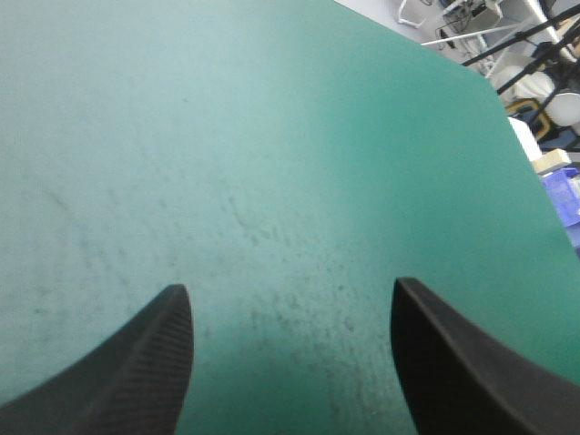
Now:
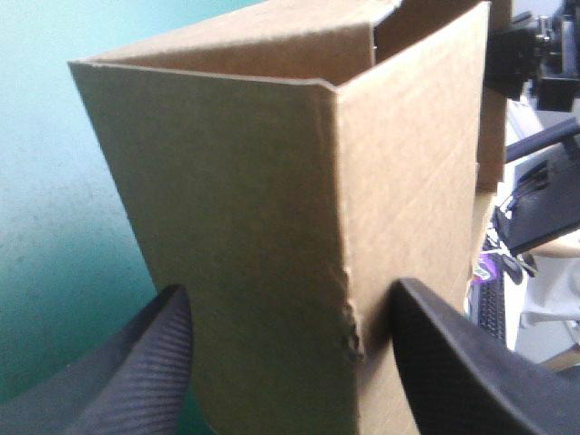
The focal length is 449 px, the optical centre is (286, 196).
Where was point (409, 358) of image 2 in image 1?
on the gripper
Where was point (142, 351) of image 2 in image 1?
on the gripper
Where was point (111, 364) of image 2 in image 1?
on the gripper
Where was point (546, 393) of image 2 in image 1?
on the gripper
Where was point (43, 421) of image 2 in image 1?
on the gripper
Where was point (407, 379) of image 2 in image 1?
on the gripper
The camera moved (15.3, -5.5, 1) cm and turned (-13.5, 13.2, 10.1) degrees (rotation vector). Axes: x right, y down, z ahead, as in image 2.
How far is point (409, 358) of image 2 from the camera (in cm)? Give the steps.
Match in image 1: it moves with the camera, so can't triangulate
Estimated depth ≈ 10.7 cm
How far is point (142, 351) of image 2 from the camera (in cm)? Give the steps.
Match in image 1: it moves with the camera, so can't triangulate
Estimated depth ≈ 8.6 cm
